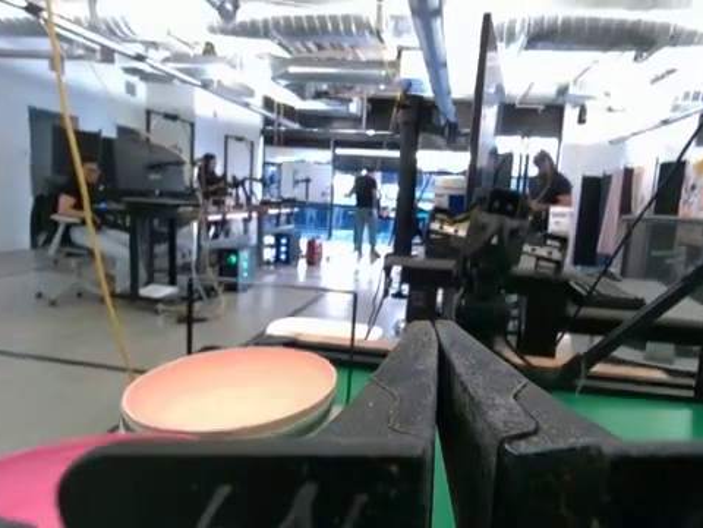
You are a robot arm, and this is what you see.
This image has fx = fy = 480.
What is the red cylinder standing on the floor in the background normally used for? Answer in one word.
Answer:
Firefighting
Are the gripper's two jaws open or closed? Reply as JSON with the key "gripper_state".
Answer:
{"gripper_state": "closed"}
How far apart, point to point, are point [132, 276] and the pale pink plate @ [230, 392]? Tell me briefly.
Answer:
Around 4.26 metres, point to point.
how much deeper in the frame is the pale pink plate @ [230, 392] than point [5, 484]
Tell me briefly.
Answer:
Depth difference is 0.20 metres.
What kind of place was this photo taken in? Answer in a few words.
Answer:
An indoor robotics lab or workshop
Guess how far point [352, 163] is from the lens. Tell me briefly.
Answer:
The depth is 5.63 metres.
